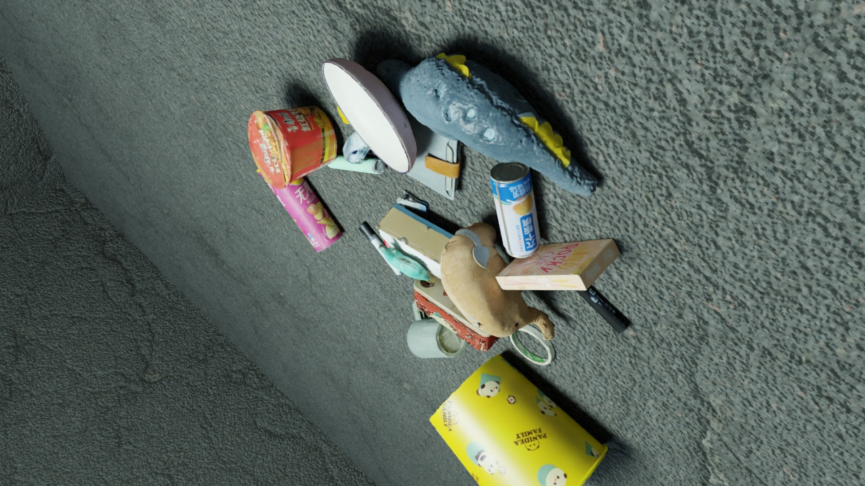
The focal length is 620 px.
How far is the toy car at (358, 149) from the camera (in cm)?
102.5
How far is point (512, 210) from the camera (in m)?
0.824
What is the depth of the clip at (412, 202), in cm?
105.2
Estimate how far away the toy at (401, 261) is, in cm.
105.5
